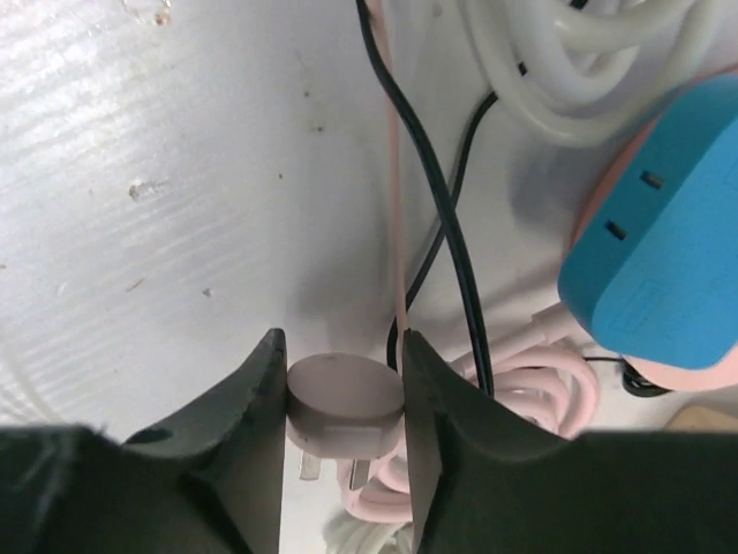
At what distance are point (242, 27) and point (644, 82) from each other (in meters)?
0.108

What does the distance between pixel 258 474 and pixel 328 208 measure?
78 millimetres

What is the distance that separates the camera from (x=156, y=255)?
0.455ft

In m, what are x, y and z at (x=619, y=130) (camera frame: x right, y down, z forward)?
(0.068, -0.039, 0.136)

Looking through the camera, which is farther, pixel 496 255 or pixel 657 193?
pixel 496 255

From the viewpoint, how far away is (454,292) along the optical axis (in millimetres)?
167

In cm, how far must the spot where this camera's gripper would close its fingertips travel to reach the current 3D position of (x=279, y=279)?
2.8

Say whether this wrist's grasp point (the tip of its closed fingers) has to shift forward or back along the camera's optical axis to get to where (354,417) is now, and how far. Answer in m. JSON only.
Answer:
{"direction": "back", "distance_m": 0.029}

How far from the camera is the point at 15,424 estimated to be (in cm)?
16.2

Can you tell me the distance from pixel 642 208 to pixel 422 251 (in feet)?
0.200

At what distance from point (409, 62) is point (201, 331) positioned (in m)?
0.100

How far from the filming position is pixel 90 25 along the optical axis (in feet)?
0.346

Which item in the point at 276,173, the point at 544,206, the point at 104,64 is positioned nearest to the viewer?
the point at 104,64

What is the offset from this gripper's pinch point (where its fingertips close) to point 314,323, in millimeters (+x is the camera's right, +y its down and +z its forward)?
(-12, -4, 14)

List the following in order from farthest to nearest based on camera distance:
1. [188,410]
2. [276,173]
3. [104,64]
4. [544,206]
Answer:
[544,206] > [276,173] > [104,64] > [188,410]

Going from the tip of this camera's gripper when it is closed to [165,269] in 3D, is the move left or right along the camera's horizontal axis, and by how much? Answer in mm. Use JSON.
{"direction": "left", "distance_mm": 53}

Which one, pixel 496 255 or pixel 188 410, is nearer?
pixel 188 410

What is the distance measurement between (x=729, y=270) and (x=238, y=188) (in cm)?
12.6

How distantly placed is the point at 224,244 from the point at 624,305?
0.351ft

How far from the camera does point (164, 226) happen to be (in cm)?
13.4

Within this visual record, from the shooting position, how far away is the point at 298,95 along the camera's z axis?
0.122m

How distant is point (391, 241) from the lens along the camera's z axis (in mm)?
151

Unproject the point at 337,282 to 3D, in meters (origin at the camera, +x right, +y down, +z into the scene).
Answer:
(-0.010, 0.002, 0.156)

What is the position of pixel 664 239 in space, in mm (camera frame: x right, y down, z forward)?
(68, -9, 117)

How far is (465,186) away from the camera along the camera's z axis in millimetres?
146

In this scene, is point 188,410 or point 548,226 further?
point 548,226

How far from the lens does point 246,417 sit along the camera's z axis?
81 mm
